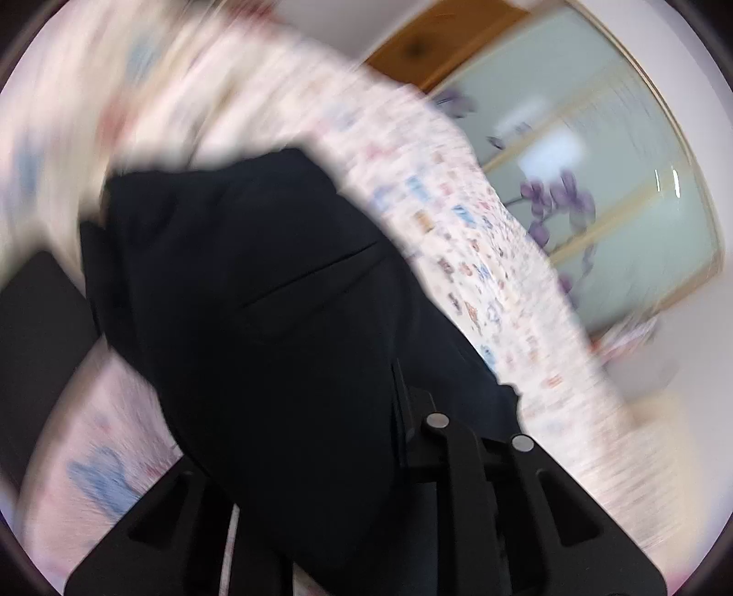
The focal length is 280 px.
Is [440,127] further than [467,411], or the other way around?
[440,127]

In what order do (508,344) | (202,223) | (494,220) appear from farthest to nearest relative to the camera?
(494,220)
(508,344)
(202,223)

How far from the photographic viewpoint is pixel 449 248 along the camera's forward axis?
0.38 metres

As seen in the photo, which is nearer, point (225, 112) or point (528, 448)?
point (528, 448)

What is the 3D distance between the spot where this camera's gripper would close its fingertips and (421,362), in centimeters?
5.8

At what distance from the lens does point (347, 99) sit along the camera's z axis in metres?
0.37

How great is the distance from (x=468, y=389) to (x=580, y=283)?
2.28m

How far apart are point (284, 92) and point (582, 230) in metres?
2.22

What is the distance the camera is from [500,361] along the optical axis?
1.081 feet

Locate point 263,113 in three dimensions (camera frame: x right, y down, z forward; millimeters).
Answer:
(-101, -185, 223)

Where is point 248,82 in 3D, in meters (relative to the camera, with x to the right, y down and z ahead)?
(-0.120, -0.224, 0.208)

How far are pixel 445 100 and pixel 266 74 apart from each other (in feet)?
6.90

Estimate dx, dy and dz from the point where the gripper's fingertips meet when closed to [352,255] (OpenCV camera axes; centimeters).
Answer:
(-0.7, -6.1, 3.2)

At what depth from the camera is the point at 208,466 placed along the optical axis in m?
0.07

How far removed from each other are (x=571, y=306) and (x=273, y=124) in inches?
95.86

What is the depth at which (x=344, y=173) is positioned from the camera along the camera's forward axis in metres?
0.28

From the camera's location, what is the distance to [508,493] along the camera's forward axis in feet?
0.18

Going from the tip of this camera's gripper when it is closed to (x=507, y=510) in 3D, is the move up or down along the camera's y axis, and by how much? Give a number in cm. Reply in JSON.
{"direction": "down", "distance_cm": 2.1}

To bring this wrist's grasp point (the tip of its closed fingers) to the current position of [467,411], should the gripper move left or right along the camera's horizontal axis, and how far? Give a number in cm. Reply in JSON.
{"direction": "right", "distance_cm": 7.1}

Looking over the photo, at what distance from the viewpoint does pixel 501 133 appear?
1.64m

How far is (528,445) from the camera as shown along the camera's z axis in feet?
0.21

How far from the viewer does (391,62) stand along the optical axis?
2.02 metres

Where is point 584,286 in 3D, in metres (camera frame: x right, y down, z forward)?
(1.748, -0.115, 1.758)

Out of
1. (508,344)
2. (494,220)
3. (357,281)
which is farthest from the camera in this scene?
(494,220)

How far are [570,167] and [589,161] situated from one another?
17.8 centimetres

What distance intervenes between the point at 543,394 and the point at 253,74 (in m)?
0.62

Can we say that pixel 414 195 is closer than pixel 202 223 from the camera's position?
No
